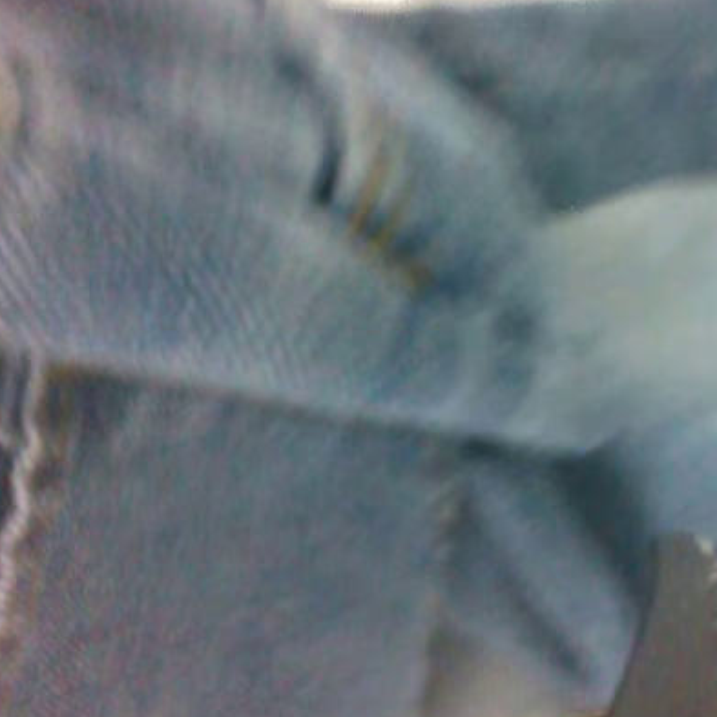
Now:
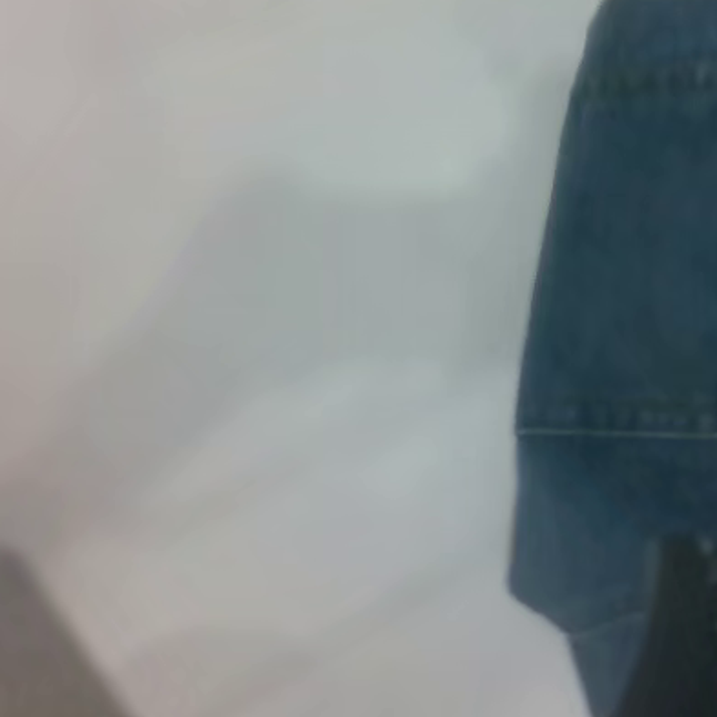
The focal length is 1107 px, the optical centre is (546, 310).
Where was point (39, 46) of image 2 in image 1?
out of view
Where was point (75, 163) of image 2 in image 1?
out of view
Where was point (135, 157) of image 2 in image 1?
out of view
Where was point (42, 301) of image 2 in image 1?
out of view
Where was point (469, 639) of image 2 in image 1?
out of view
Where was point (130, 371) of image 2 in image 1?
out of view
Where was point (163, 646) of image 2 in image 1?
out of view
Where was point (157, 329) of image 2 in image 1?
out of view
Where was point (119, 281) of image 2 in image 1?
out of view
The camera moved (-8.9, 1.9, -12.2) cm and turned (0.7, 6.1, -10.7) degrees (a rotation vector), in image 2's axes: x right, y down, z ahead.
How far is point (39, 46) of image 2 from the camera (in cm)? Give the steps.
Match in image 1: out of view, so can't triangulate
Estimated depth ≈ 50.3 cm
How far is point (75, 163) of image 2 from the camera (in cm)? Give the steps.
Match in image 1: out of view, so can't triangulate
Estimated depth ≈ 48.7 cm
